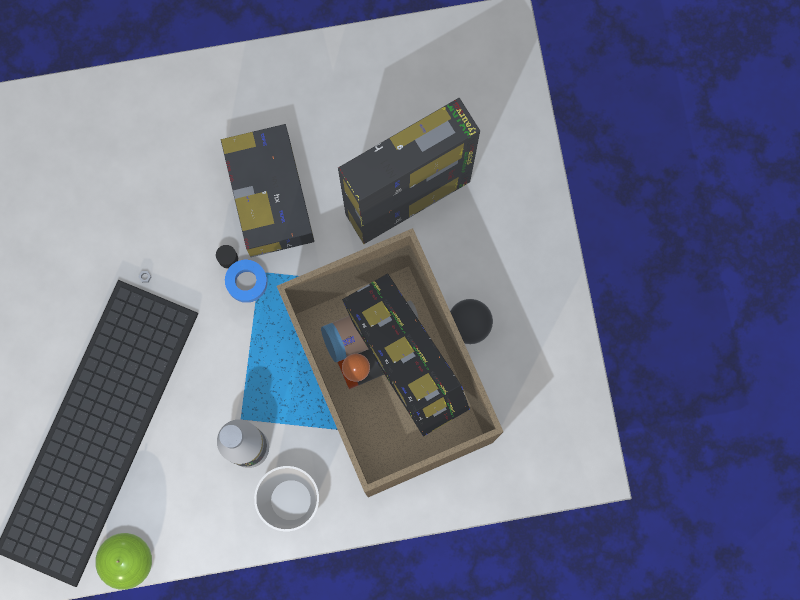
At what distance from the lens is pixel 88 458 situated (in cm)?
208.5

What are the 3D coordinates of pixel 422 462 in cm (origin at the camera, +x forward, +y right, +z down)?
(188.1, 3.0, 21.4)

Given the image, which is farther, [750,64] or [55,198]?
[750,64]

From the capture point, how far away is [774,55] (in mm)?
2914

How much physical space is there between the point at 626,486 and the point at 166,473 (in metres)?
0.68

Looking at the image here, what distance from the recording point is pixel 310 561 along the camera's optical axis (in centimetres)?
274.5

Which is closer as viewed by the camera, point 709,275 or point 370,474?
point 370,474

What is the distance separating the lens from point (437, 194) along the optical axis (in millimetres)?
2119

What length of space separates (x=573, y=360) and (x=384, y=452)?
312 millimetres

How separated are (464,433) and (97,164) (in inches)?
27.16

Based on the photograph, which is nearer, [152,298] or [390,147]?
[390,147]

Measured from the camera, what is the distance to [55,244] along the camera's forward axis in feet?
7.07

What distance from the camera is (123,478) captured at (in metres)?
2.08

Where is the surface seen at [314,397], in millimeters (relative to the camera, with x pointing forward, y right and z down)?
(2116, -127, 144)

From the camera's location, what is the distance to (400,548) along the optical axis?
9.019 feet

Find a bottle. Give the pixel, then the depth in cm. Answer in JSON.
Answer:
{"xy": [242, 443], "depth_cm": 190.3}

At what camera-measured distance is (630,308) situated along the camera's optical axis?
2827 mm

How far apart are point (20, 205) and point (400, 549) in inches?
40.53
